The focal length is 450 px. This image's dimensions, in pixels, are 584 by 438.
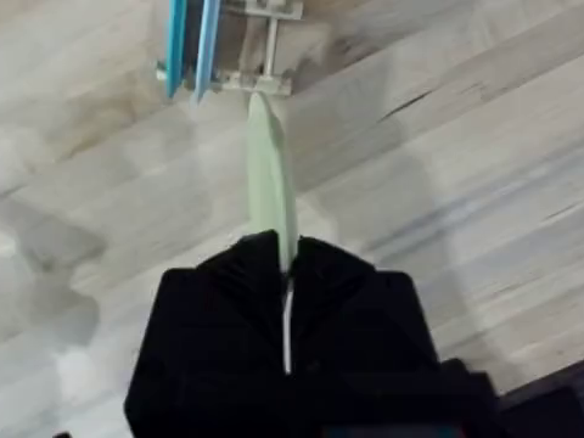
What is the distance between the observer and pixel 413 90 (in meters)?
0.434

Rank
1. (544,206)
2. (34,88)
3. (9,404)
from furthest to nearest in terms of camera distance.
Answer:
(9,404)
(544,206)
(34,88)

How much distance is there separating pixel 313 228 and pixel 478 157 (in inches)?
7.13

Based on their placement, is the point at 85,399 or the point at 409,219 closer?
the point at 409,219

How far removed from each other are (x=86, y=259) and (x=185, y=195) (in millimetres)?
128

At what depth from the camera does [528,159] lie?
1.490 feet

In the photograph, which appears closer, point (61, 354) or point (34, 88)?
point (34, 88)

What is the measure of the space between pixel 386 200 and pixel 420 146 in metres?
0.063

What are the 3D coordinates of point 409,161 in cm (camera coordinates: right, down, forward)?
(11.8, -5.8, 45.1)

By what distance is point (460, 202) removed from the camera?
1.518 feet

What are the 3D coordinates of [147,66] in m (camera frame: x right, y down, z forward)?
(-0.138, -0.146, 0.420)

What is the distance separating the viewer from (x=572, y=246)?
1.568 ft

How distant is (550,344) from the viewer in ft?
1.662

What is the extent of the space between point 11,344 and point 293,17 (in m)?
0.457

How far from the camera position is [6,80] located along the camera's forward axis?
0.420 meters

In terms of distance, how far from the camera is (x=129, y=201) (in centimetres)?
44.9

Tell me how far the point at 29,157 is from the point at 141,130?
0.117 metres

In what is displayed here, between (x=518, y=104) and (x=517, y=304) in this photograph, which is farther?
(x=517, y=304)

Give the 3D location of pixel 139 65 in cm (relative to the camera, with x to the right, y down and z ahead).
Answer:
(-14.6, -14.8, 42.0)

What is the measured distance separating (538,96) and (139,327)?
0.476m

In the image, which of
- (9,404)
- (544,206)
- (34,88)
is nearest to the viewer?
(34,88)

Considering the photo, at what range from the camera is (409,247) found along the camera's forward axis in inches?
18.62

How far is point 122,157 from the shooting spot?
439 millimetres
